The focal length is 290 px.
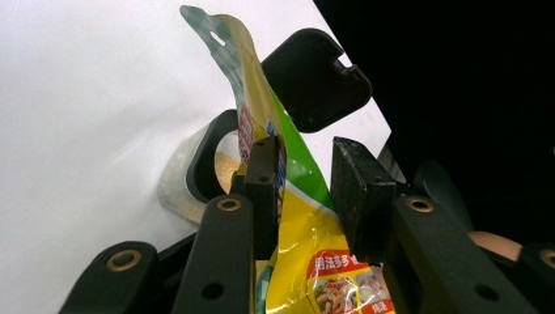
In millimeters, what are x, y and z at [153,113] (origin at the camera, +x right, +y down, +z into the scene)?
(-113, -40, 258)

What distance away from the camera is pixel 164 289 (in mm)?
63

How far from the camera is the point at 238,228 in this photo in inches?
2.54

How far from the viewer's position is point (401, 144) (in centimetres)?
140.5

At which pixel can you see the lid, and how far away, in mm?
[314, 79], 198 mm

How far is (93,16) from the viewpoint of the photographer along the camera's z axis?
243mm

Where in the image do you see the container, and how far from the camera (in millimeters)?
[177,190], 219 millimeters

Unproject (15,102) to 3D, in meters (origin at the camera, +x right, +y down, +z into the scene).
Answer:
(-0.184, -0.038, 0.197)

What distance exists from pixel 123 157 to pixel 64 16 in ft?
0.406

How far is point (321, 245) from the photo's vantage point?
0.095 m

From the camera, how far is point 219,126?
0.670ft

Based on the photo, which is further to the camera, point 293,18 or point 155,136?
point 293,18

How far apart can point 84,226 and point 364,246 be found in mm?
209

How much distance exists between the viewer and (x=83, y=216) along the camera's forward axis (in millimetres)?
208

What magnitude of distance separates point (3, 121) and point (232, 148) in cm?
17.6

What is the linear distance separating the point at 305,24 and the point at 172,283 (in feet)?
1.451

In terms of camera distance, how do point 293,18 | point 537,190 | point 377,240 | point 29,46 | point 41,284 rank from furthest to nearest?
point 537,190
point 293,18
point 29,46
point 41,284
point 377,240

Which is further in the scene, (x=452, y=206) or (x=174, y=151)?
(x=452, y=206)

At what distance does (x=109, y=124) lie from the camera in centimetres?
23.2

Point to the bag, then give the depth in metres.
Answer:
(308, 236), 0.096 metres
